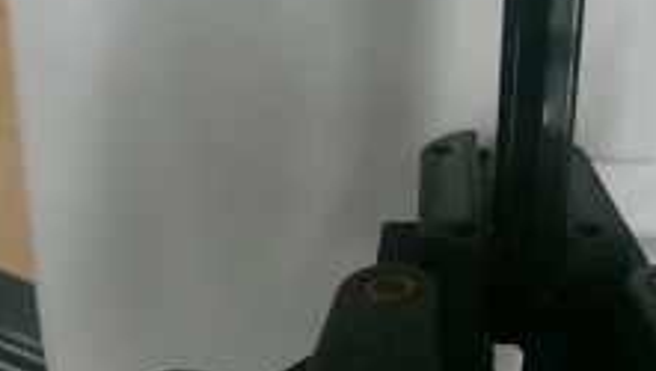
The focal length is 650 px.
**How far from the camera would you say pixel [357, 363] is in cm? No need to be exact. Just the number.**
6

**I want to know how far pixel [461, 268] is from the camera. Measure in cm. No need to be exact. Just the number.**
8

**distance camera pixel [387, 333]
Measure in cm. No need to be exact. Just the number.**
7

**Depth-wise, how much farther is pixel [16, 185] than pixel [348, 354] in cm? No need to be exact. Just the number.**
33

**please estimate depth for pixel [458, 271]
Measure in cm. No need to be exact. Just the number.**
8

**Q: distance between pixel [461, 268] and pixel [348, 354] in cm? No need to be exact. Just the number.**
2

